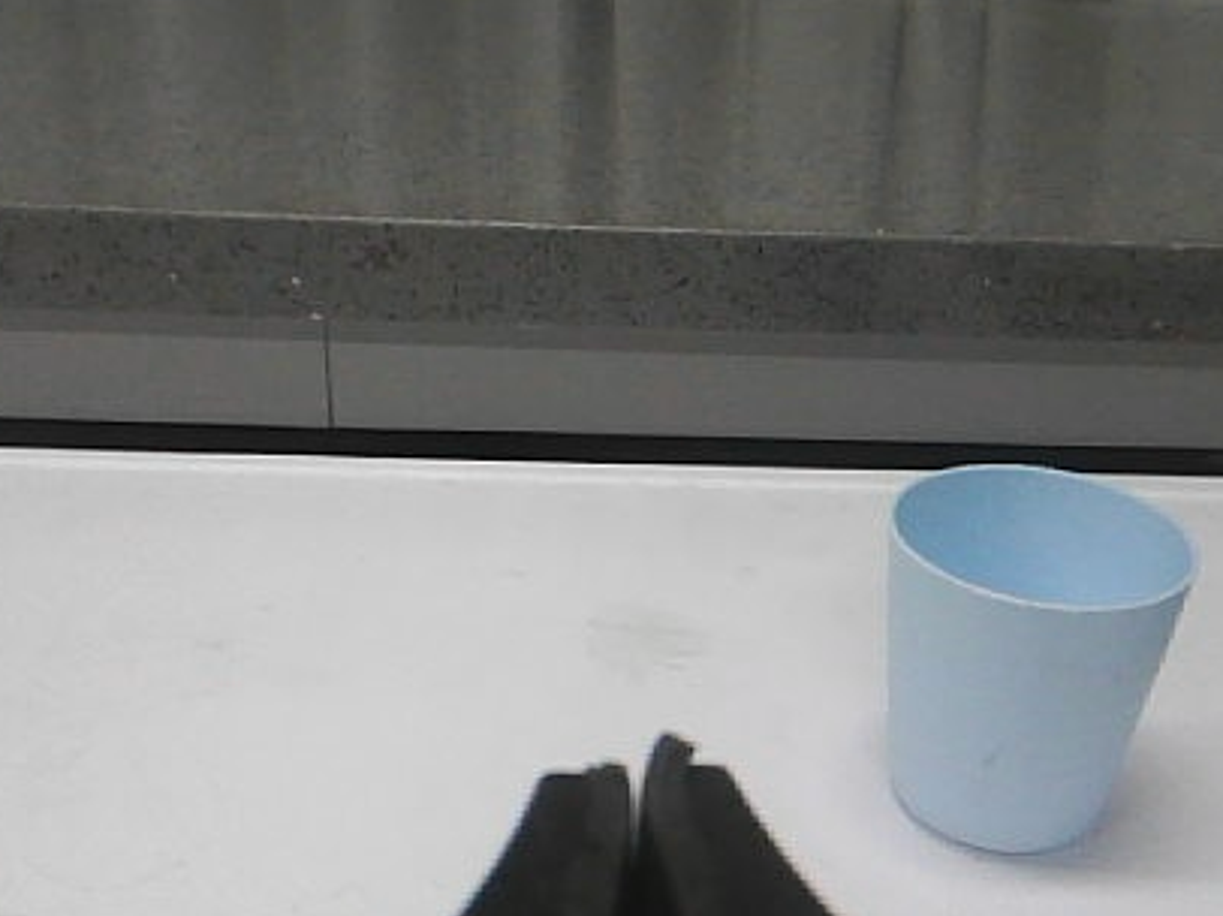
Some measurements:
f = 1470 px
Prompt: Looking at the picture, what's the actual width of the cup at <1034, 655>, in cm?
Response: 6.5 centimeters.

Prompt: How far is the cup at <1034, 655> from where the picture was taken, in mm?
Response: 348 millimeters.

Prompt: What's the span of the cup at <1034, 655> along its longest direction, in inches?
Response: 4.1 inches.

